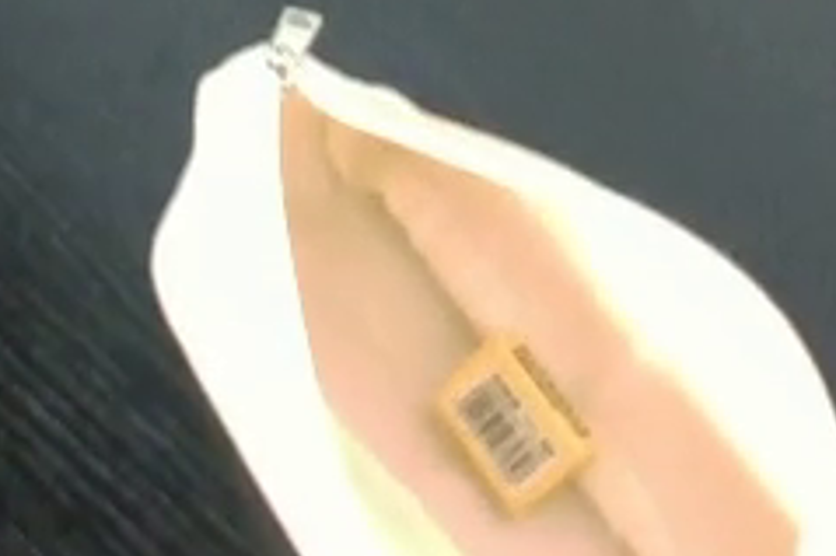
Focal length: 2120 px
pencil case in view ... Yep
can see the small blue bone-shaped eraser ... Nope
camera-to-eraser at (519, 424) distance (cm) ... 45.3
